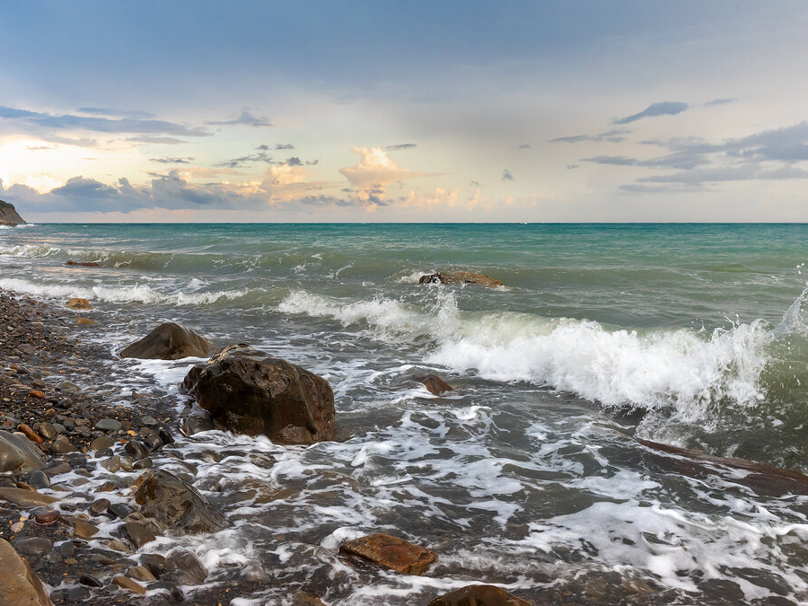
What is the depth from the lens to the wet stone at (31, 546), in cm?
320.9
